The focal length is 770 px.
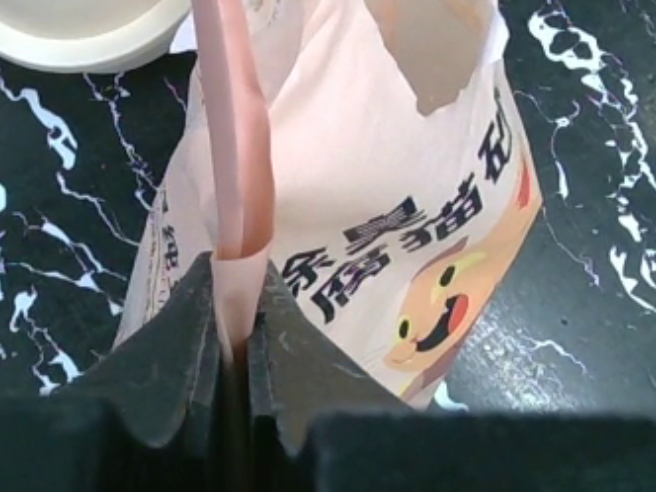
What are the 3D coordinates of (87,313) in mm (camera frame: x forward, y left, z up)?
(383, 121, -34)

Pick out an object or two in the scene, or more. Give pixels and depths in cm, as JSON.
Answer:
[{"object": "bag", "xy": [398, 208], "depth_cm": 17.7}]

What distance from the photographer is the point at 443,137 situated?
6.92 inches

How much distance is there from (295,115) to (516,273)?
271 millimetres

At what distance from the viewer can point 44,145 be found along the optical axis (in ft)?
1.290

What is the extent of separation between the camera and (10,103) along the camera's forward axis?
0.396m

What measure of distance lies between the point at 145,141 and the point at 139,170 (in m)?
0.016

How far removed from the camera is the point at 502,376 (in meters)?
0.385

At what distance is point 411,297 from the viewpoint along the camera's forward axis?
24.9 centimetres

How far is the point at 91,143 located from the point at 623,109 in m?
0.275

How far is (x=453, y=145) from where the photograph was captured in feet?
0.595

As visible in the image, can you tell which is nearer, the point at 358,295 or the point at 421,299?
the point at 358,295

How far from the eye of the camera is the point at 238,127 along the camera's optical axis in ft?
0.316

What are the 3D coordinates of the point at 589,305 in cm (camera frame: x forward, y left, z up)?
(39.0, -12.5, -2.7)

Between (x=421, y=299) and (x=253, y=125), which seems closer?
(x=253, y=125)

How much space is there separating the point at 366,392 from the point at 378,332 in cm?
15.6

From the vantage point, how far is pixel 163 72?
1.313 feet

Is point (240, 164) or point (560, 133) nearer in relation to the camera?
point (240, 164)
